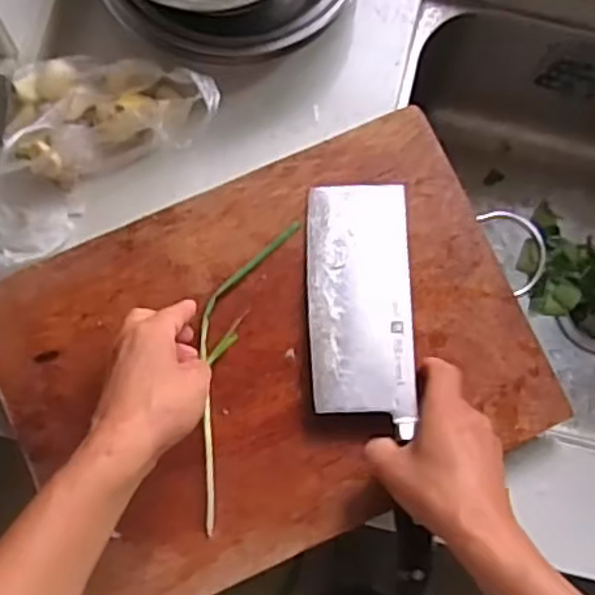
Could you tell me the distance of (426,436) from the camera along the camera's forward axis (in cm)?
49.3

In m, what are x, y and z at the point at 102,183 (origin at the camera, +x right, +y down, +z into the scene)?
(-0.161, -0.092, 0.622)

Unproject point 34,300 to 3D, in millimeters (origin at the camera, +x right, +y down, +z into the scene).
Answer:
(-202, 4, 572)

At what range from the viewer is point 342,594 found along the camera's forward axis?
102.2cm

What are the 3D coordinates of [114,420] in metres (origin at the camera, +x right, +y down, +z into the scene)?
(-0.108, 0.073, 0.434)

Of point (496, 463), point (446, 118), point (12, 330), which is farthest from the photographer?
point (446, 118)

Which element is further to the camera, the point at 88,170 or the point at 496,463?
the point at 88,170

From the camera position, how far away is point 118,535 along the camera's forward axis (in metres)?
0.538

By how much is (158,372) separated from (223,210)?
183mm

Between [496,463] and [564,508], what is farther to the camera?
[564,508]

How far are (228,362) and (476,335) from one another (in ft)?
0.635

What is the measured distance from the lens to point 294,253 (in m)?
0.593

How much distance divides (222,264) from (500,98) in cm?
43.6

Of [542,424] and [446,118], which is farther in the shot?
[446,118]

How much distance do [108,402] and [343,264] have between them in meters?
0.223

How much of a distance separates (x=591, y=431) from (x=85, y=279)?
0.576 meters

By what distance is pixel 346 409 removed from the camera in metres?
0.545

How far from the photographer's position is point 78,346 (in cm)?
56.8

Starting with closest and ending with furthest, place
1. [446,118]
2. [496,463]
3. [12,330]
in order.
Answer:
[496,463] → [12,330] → [446,118]

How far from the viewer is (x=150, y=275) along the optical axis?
1.916ft

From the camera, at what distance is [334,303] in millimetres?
574

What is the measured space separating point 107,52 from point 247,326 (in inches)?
10.92

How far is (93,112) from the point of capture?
1.979ft
